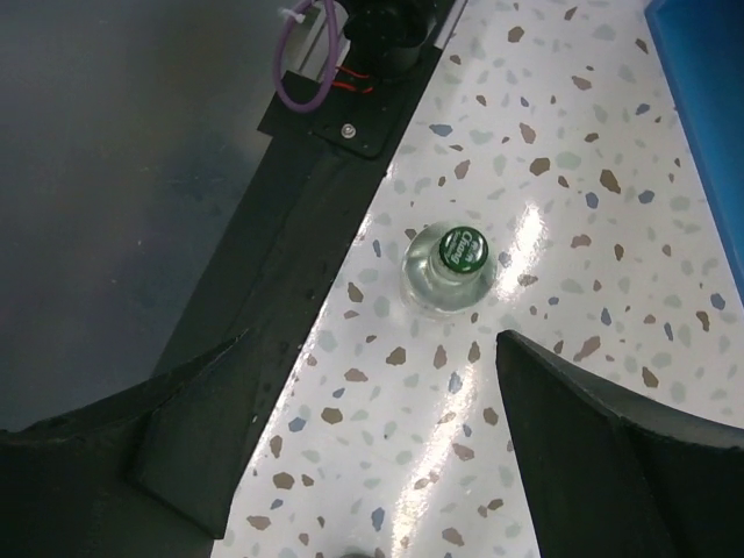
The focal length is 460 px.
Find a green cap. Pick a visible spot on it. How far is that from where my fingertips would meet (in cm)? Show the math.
Where the fingertips would meet: at (376, 341), depth ≈ 14.9 cm
Green cap: at (463, 247), depth ≈ 25.2 cm
Forward = object depth - fingertip depth = 25.2 - 14.9 = 10.3 cm
Right of the fingertips ≈ 4.6 cm
Down from the fingertips ≈ -3.9 cm
Distance = √(forward² + right² + down²) = √(10.3² + 4.6² + (-3.9)²) = 11.9 cm
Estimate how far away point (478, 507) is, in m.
0.396
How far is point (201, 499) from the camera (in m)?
0.100
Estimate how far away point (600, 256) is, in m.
0.419
